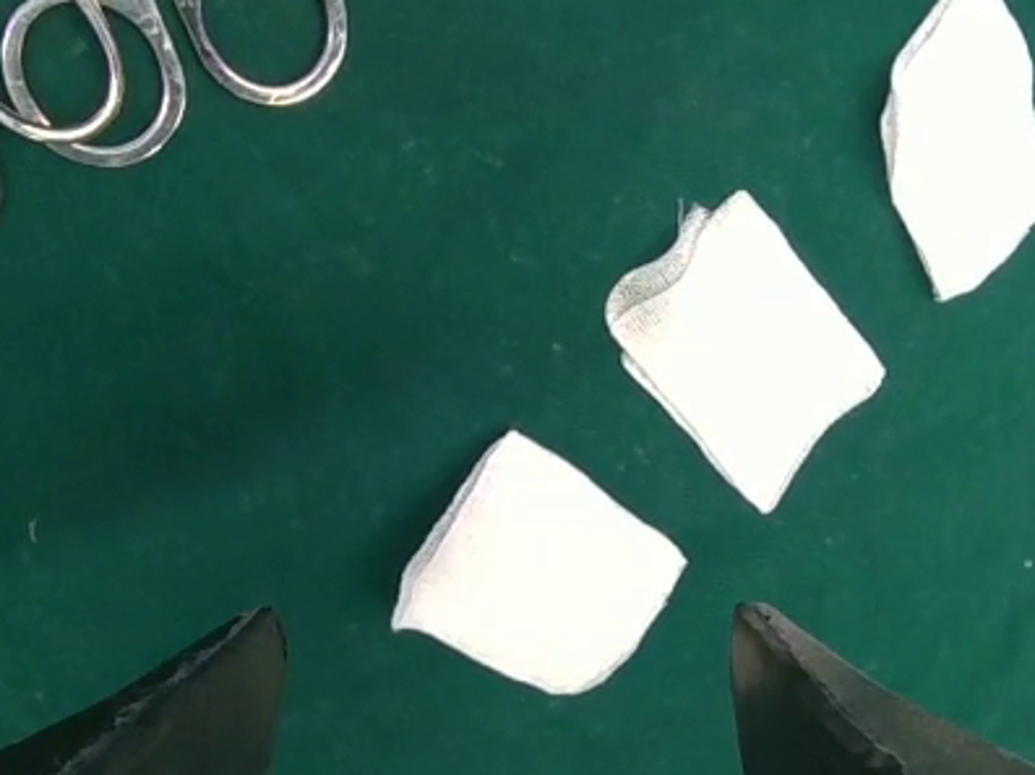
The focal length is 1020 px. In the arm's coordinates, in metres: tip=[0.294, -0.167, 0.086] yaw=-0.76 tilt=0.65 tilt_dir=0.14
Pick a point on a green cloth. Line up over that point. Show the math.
Green cloth: pixel (220, 369)
Going straight down, the gripper lands at: (375, 463)
Gap right in the image ≈ -0.028 m
Gap up in the image ≈ 0.023 m
Image right, in the arm's axes = (cos(yaw), sin(yaw)) = (cos(-0.76), sin(-0.76)) = (0.725, -0.689)
Image up, in the arm's axes = (-sin(yaw), cos(yaw)) = (0.689, 0.725)
Move = gap right × image right + gap up × image up = -0.028 × (0.725, -0.689) + 0.023 × (0.689, 0.725) = (-0.004, 0.036) m
Target = tip + move = (0.294, -0.167) + (-0.004, 0.036) = (0.290, -0.131) m
Distance to move = √((-0.004)² + 0.036²) = 0.036 m
Lined up already (within 0.02 m)? 0.036 ≥ 0.02, so no
